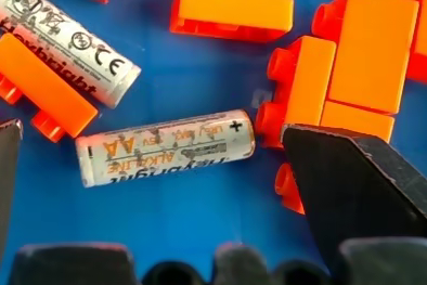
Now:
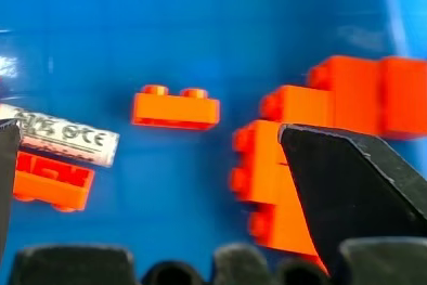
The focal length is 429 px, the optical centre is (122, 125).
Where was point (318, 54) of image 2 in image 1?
out of view
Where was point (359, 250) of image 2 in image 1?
on the gripper
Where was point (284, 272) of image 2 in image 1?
on the gripper
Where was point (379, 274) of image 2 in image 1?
on the gripper
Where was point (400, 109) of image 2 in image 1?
out of view
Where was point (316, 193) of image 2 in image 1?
on the gripper
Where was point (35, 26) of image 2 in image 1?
out of view
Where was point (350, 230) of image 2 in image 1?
on the gripper
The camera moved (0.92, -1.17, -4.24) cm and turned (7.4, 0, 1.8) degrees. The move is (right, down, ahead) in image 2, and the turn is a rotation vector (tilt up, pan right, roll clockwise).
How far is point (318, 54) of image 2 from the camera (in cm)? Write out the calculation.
In image 1: out of view, so can't triangulate
Estimated depth: about 17.7 cm
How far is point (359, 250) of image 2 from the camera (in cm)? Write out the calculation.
In image 1: it moves with the camera, so can't triangulate
Estimated depth: about 5.2 cm
